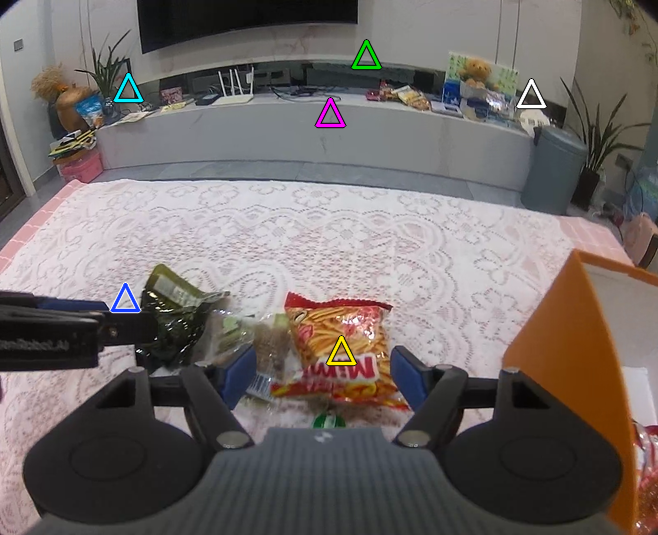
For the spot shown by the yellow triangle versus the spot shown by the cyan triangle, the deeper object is the spot shown by the cyan triangle.
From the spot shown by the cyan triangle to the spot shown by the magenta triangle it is 138.6 centimeters.
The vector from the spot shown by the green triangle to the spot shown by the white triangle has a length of 90.2 centimeters.
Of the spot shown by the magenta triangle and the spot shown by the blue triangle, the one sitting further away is the spot shown by the magenta triangle.
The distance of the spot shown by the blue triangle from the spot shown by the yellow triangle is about 23.6 centimeters.
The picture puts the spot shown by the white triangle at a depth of 113.4 centimeters.
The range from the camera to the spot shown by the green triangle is 122.2 centimeters.
